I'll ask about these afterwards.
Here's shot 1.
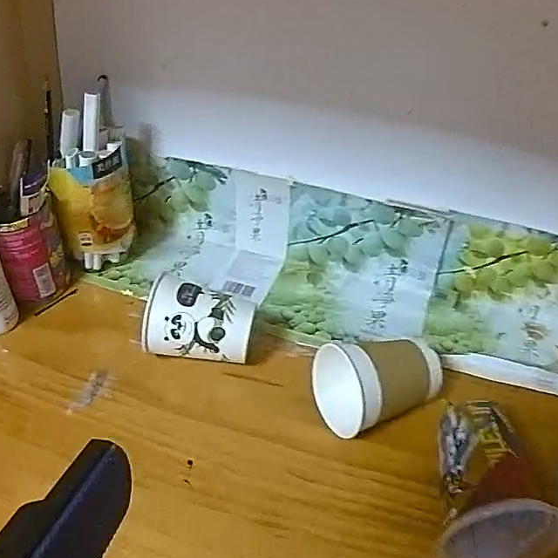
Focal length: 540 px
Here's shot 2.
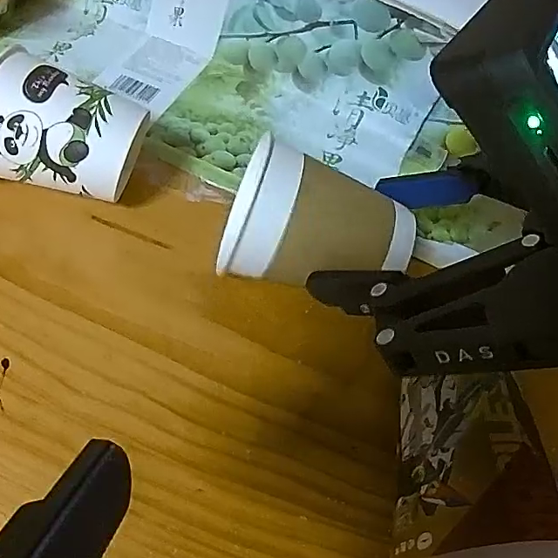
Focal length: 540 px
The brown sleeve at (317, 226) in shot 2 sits 9.1 inches from the camera.
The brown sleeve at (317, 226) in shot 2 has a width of 2.2 inches.
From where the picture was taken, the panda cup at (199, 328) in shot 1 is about 16.2 inches away.
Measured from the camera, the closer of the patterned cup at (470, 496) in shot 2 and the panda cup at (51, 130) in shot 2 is the patterned cup.
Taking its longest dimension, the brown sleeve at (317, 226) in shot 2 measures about 3.3 inches.
